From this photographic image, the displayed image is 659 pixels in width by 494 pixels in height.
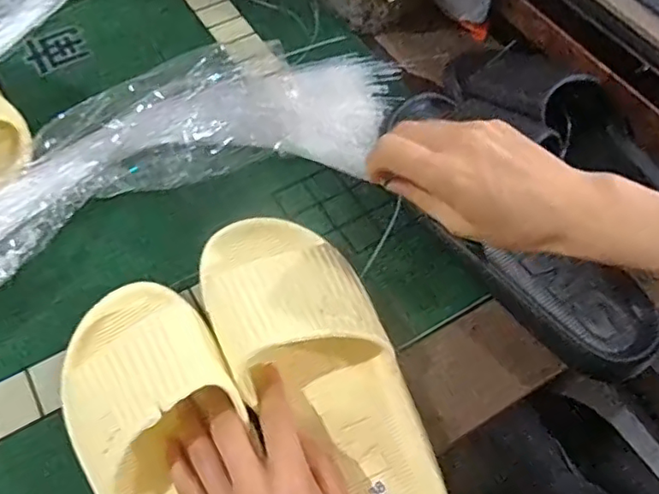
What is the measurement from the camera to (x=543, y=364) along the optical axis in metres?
0.413

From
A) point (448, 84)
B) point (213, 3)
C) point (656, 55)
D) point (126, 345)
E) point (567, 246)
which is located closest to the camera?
point (567, 246)

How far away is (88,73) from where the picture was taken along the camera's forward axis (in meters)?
0.588

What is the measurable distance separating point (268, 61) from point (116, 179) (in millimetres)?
179

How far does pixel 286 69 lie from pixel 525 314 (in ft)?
0.998

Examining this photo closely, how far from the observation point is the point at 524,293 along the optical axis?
16.60 inches

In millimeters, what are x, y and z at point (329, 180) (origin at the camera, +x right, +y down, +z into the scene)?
(0, -55, 499)

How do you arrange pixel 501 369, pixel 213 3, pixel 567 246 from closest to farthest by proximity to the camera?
1. pixel 567 246
2. pixel 501 369
3. pixel 213 3

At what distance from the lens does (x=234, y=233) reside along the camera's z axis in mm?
441

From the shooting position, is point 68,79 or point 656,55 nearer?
point 656,55

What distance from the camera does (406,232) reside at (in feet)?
1.486

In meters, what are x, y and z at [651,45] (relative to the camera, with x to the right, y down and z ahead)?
(0.253, -0.158, 0.467)

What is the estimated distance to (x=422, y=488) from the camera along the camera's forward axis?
35.3cm

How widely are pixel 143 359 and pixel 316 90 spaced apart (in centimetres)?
28.5

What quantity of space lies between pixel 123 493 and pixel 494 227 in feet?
0.877

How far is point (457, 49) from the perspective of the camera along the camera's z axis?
23.32 inches

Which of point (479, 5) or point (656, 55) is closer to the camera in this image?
point (656, 55)

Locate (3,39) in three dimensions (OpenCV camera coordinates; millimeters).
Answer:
(-320, -203, 593)

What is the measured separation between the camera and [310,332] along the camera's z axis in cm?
35.9

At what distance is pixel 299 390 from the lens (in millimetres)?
389

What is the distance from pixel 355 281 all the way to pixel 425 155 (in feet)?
0.366

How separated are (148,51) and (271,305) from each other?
1.192ft

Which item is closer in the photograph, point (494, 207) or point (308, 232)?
point (494, 207)
